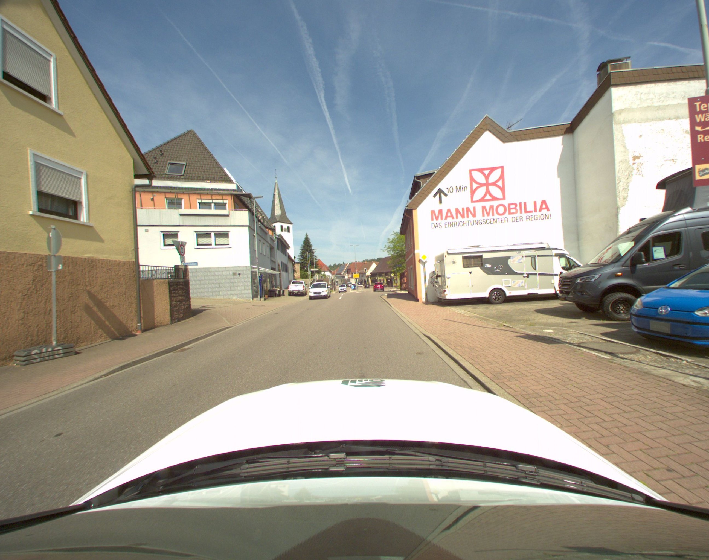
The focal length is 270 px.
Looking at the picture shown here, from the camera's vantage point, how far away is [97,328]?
7491 millimetres

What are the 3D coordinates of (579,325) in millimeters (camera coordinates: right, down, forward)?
(5573, 1188, 6726)

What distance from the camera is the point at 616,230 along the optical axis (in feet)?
26.9

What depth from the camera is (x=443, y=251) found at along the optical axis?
1312 centimetres

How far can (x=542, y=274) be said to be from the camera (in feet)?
42.4

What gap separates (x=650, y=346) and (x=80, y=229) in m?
13.2

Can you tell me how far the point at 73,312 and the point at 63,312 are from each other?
0.35m

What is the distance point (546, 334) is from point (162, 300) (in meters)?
12.3

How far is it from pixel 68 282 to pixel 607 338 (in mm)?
12241

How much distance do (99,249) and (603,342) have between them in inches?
492

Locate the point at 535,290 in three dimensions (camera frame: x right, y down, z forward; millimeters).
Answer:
(8576, 569, 12922)

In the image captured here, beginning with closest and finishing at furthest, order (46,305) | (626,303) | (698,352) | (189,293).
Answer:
(698,352)
(626,303)
(46,305)
(189,293)

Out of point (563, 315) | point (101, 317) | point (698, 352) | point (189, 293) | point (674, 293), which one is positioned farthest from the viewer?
point (189, 293)

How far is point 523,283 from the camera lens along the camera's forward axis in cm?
1299

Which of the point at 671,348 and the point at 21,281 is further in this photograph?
the point at 21,281

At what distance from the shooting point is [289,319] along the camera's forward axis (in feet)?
37.2

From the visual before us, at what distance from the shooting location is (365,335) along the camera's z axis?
7344 millimetres

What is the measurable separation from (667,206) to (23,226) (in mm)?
16258

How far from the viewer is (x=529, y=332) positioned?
593 cm

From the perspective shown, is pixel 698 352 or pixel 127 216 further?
pixel 127 216

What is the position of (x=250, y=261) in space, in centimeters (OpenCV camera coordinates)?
(-874, -134, 2134)

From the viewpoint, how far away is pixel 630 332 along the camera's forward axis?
5.09 metres
